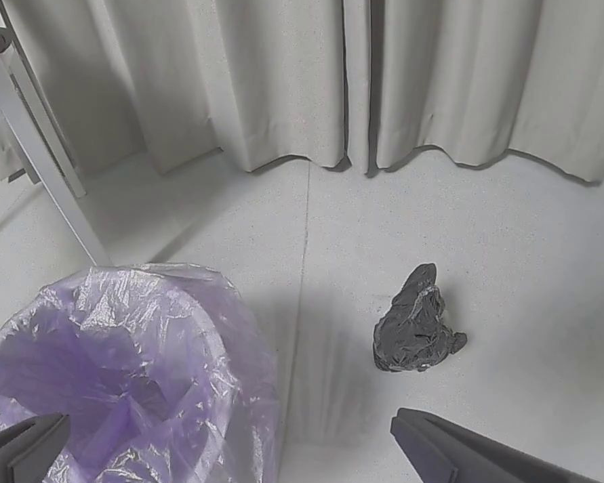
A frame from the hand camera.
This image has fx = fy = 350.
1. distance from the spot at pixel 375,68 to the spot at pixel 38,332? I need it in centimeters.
roughly 61 cm
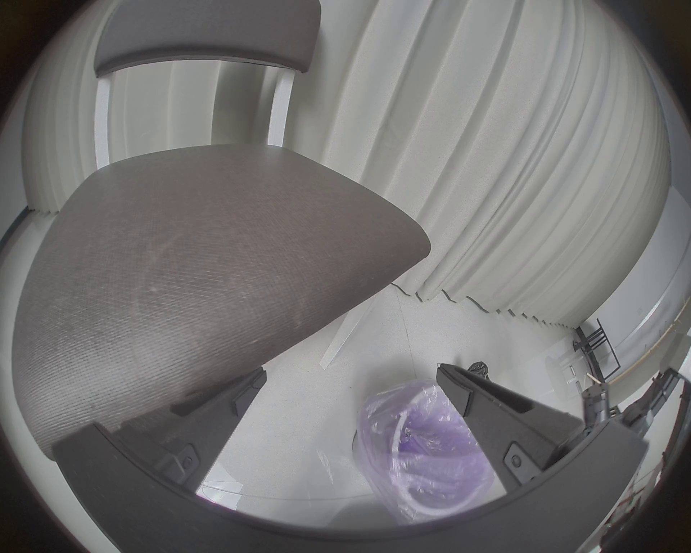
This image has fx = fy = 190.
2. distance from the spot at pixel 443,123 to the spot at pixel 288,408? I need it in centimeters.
roughly 81 cm
